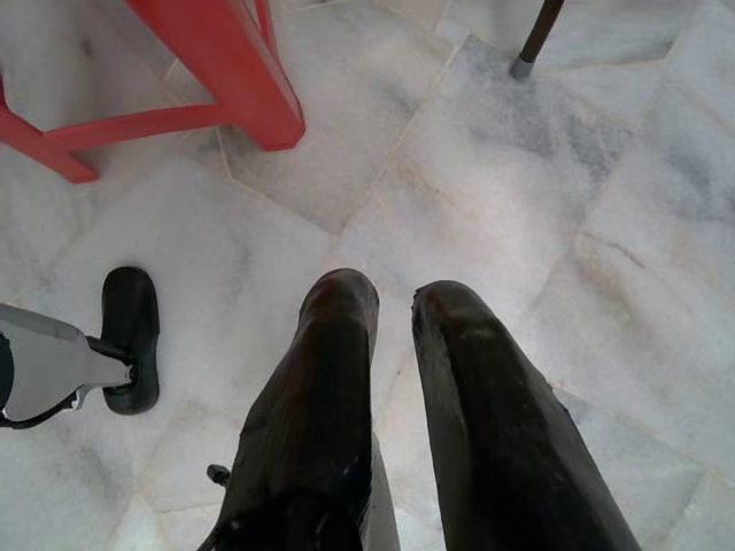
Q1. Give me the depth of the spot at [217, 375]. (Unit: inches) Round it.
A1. 25 in

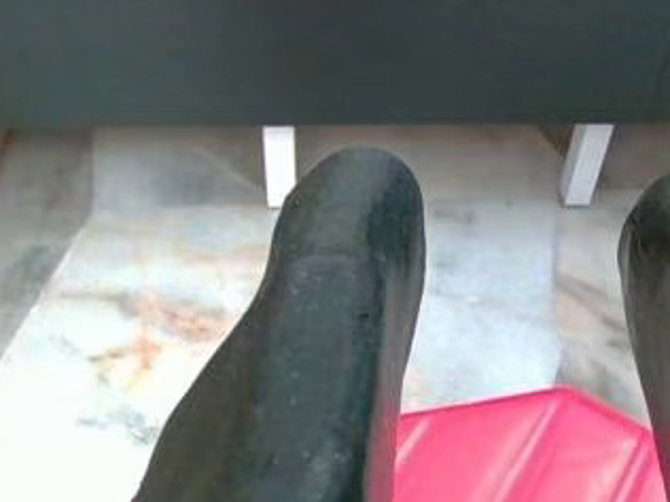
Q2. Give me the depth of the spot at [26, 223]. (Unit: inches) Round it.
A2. 46 in

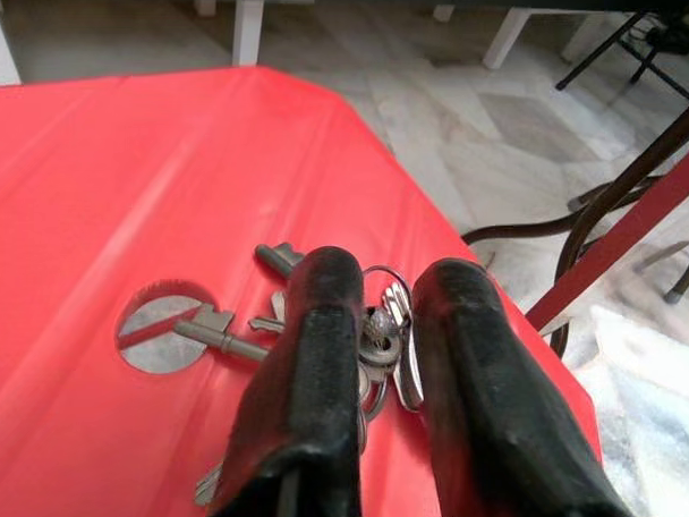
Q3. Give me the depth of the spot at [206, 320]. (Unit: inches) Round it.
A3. 6 in

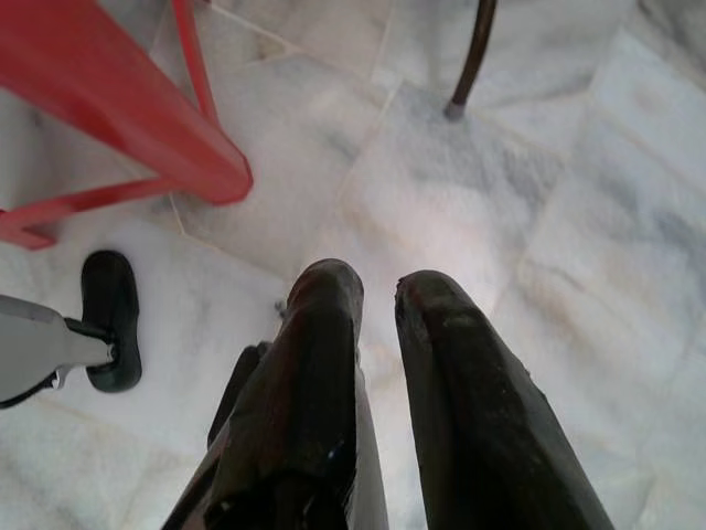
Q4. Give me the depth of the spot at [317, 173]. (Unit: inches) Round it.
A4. 26 in

